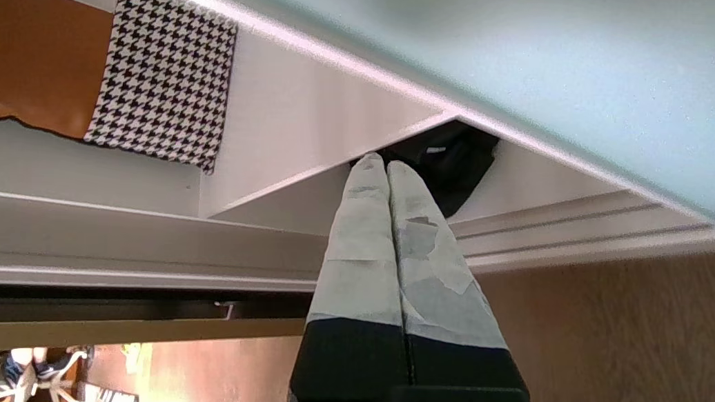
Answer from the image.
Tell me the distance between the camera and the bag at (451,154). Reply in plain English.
In camera coordinates, the bag at (451,154) has a depth of 91cm.

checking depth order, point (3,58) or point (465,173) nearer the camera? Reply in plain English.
Point (3,58) and point (465,173) differ in depth, and the closer of them is point (3,58).

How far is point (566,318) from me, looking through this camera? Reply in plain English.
Judging by eye, point (566,318) is 83cm from the camera.

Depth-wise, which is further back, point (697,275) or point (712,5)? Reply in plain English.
Of the two, point (697,275) and point (712,5), the farther is point (697,275).

